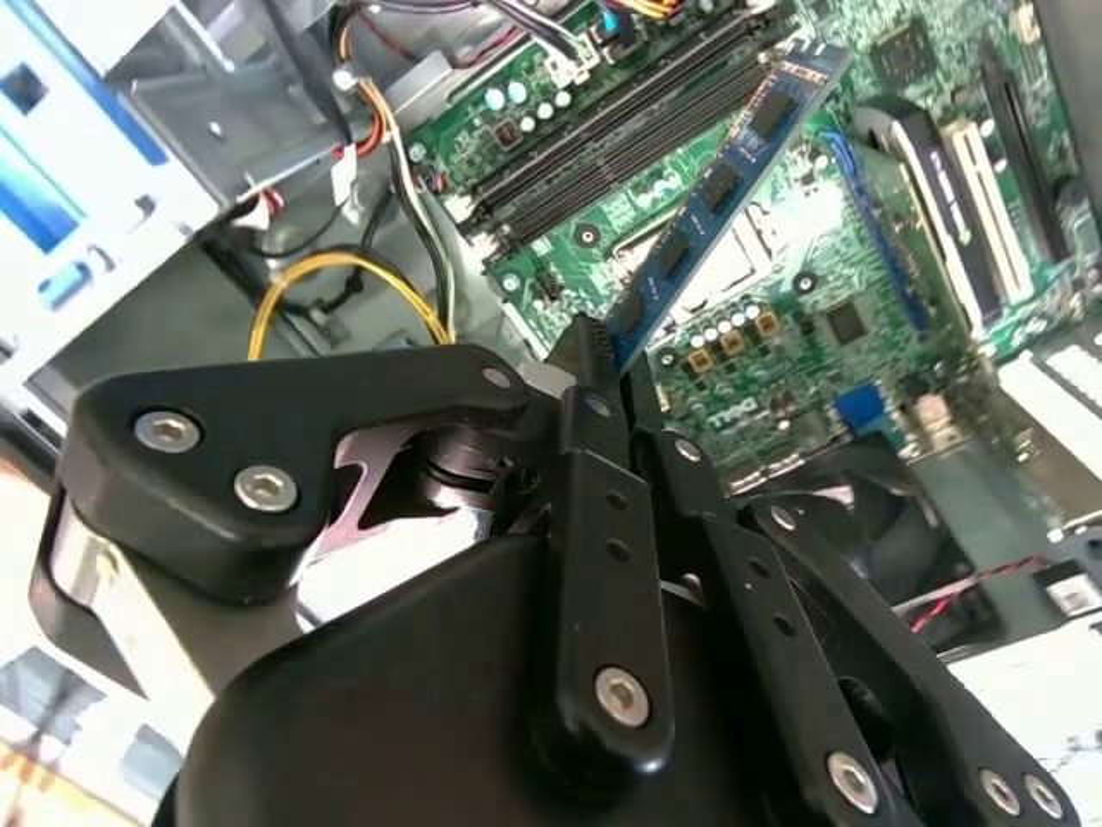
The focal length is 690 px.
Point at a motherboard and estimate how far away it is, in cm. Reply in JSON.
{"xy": [913, 245], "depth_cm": 26.2}
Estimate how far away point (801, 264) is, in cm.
31.8
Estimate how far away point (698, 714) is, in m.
0.077
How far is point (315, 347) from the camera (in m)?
0.366
